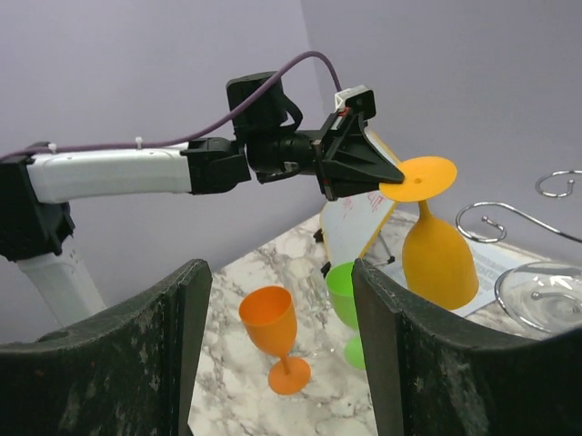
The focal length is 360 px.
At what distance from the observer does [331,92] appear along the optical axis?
3.297ft

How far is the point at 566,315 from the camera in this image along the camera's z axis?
0.589m

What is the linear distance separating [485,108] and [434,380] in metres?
0.753

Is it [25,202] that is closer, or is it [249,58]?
[25,202]

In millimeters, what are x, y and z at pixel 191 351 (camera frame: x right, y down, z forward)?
(-35, 44, 120)

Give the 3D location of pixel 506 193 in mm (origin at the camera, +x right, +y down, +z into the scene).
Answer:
(441, -57, 732)

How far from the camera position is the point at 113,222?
31.47 inches

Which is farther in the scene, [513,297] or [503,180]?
[503,180]

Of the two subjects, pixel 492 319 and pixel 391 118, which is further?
pixel 391 118

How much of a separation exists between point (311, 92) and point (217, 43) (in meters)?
0.305

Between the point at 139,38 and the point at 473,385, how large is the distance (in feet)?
2.837

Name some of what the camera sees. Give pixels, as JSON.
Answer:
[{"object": "glass", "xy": [438, 254]}]

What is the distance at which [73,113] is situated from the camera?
69.9 centimetres

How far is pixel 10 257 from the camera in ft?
1.398

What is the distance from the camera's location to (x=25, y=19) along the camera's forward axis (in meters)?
0.624

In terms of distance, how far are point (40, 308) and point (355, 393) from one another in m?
0.682

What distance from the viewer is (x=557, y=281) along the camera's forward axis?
65.9 cm

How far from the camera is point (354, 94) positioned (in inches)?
17.86
